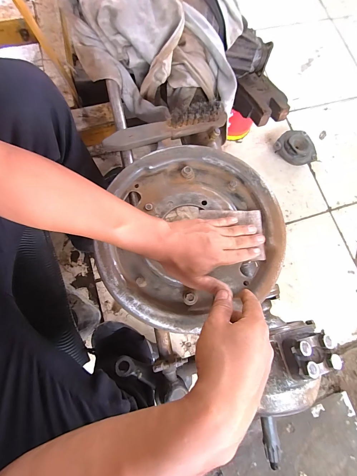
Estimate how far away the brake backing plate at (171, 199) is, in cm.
39.2
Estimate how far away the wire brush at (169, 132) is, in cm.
44.6
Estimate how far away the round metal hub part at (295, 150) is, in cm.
85.1
